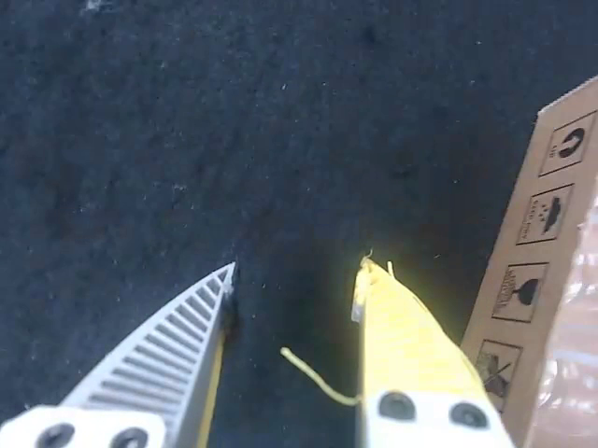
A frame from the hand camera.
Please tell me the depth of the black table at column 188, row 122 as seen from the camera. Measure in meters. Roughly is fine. around 0.18 m
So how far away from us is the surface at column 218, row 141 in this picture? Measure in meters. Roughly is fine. around 0.18 m
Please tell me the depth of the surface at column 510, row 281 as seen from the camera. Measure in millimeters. around 165 mm
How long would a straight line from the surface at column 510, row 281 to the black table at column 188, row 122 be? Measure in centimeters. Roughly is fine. around 15 cm
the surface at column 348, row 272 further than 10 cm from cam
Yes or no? yes
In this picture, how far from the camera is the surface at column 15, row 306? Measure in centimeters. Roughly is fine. around 16 cm
